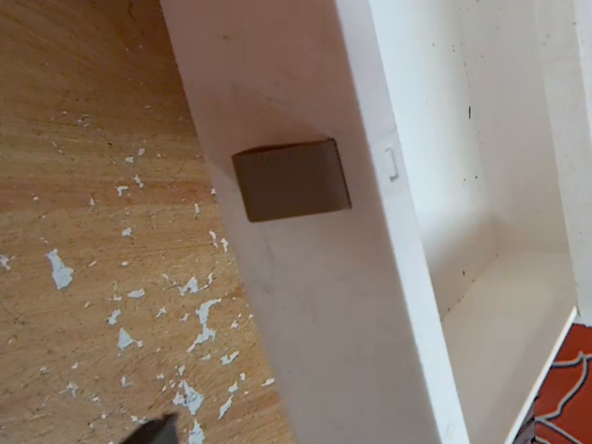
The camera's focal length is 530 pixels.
**Question:** Report the point-to-point distance between pixel 458,20 and pixel 435,341. Measure in centimeters. Tell me briefly.
**Answer:** distance from pixel 458,20 to pixel 435,341 is roughly 19.3 cm

**Question:** So how far away from us is pixel 575,57 in this picture (centimeters)? Tell me briefly.
**Answer:** Along the camera's viewing axis, pixel 575,57 is 20.7 cm out.

**Question:** please estimate depth for pixel 224,153
Measure in centimeters. Tell me briefly.
**Answer:** Pixel 224,153 is at a depth of 18.9 cm.

**Question:** Guess how far pixel 458,20 is from the lens. Measure in centimeters. Tell me briefly.
**Answer:** Looking through the camera, pixel 458,20 is about 28.4 cm away.

**Question:** Guess how far pixel 435,341 is from the lens. Measure in centimeters. Tell me briefly.
**Answer:** The z-distance from the camera to pixel 435,341 is 16.6 cm.

**Question:** the depth at pixel 256,148 (centimeters)? Tell me briefly.
**Answer:** The camera depth at pixel 256,148 is 17.7 cm.

**Question:** How much distance separates the camera from pixel 251,227 (centimeters)? Use a full sentence.
**Answer:** Seen from the camera, pixel 251,227 lies at a depth of 19.5 cm.

**Question:** Taking depth into account, what's the distance between pixel 256,148 and pixel 160,171 (centimeters)? Tell me briefly.
**Answer:** The 3D distance between pixel 256,148 and pixel 160,171 comes to 18.9 cm.

